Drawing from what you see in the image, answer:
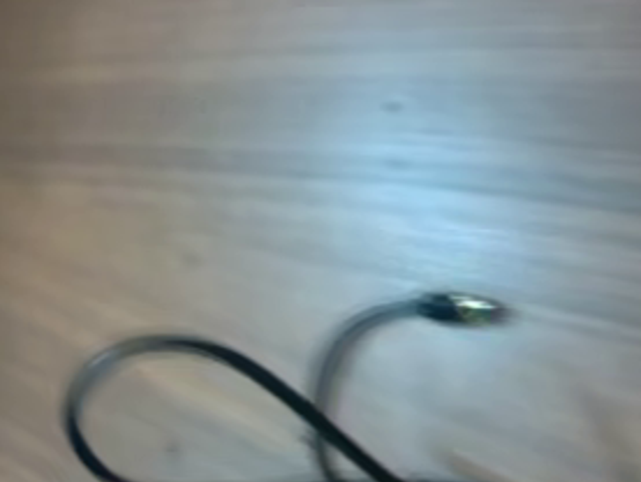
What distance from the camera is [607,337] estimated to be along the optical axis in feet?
0.971

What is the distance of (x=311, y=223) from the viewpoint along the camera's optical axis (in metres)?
0.394

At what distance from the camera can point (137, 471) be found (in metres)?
0.455

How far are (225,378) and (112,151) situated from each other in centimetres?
18.5

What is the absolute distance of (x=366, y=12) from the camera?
387mm

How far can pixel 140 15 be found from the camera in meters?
0.502

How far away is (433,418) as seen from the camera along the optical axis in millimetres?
338

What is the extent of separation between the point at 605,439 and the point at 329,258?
15.6 cm

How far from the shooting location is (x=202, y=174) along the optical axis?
448 millimetres

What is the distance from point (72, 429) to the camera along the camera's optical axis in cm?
50.0

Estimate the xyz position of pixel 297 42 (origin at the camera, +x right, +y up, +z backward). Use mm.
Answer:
(-13, 107, -414)

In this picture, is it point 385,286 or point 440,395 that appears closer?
point 440,395

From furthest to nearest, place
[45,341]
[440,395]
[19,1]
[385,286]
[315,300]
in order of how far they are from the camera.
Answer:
[19,1], [45,341], [315,300], [385,286], [440,395]

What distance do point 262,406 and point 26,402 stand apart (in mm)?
232

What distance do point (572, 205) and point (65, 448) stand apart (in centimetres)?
37.2

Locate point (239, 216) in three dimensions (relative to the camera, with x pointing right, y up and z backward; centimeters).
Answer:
(-4.6, 1.3, -42.6)

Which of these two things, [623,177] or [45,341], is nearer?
[623,177]

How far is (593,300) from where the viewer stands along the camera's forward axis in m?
0.301

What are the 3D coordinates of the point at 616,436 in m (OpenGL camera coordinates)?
(0.114, -0.076, -0.289)

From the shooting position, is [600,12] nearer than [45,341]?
Yes

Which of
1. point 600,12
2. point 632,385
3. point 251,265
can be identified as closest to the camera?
point 632,385

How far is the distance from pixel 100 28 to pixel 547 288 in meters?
0.370

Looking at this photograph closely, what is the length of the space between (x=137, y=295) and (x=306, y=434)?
0.516 ft
